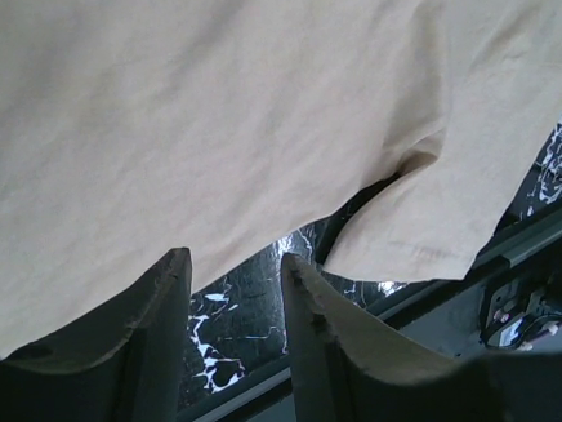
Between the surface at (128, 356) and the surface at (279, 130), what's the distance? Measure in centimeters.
18.9 cm
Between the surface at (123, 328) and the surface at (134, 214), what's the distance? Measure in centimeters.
15.1 cm
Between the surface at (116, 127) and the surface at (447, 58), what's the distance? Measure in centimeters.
17.7 cm
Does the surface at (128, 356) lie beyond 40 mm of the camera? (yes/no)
yes
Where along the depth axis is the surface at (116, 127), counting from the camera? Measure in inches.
8.1 in
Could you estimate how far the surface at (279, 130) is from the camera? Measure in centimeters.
25.2 cm
